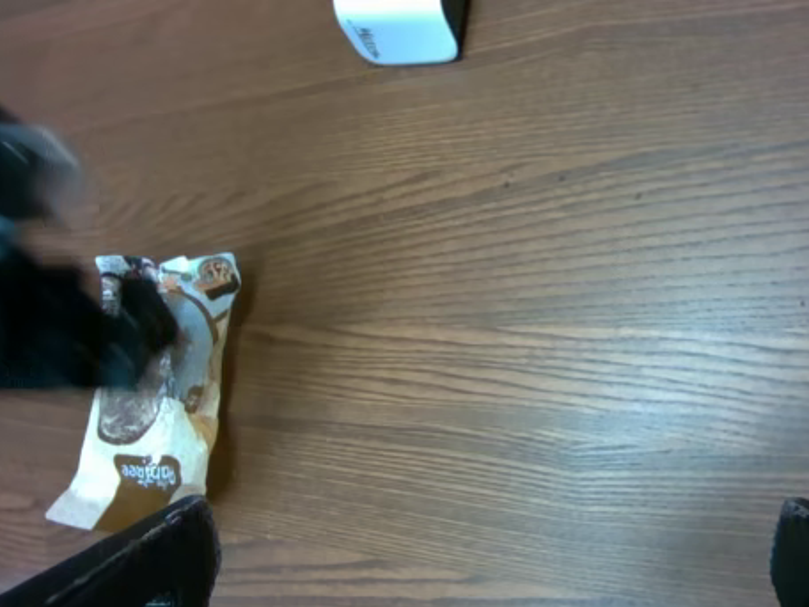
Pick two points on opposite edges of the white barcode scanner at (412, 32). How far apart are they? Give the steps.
Physical size ≈ 9.2 cm
Edges: (345, 32), (462, 32)
Size in pixels = 462 − 345 = 117 px
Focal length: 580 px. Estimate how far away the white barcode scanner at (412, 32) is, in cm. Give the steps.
Distance = focal length × physical size / size in pixels = 580 × 9.2 / 117 = 45.6 cm
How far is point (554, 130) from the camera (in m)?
0.411
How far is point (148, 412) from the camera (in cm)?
45.5
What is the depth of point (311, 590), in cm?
41.1
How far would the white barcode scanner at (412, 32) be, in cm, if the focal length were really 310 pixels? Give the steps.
Distance = focal length × physical size / size in pixels = 310 × 9.2 / 117 = 24.4 cm
